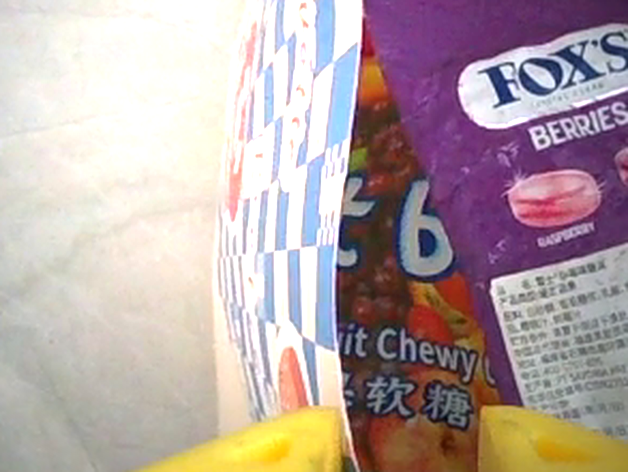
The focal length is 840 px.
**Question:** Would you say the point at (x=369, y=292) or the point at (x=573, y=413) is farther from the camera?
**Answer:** the point at (x=369, y=292)

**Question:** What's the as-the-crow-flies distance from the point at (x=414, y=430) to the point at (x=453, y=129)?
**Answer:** 10.3 centimetres

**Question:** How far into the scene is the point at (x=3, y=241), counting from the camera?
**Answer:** 34.6 centimetres

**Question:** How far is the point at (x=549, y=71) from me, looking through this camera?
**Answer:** 16.6 centimetres

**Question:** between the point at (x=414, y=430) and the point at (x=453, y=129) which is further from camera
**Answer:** the point at (x=414, y=430)

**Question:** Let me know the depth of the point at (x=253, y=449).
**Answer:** 8.3 centimetres

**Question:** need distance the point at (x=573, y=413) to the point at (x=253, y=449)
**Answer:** 10.9 centimetres

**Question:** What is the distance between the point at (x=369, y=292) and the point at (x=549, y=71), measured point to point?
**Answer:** 9.1 centimetres

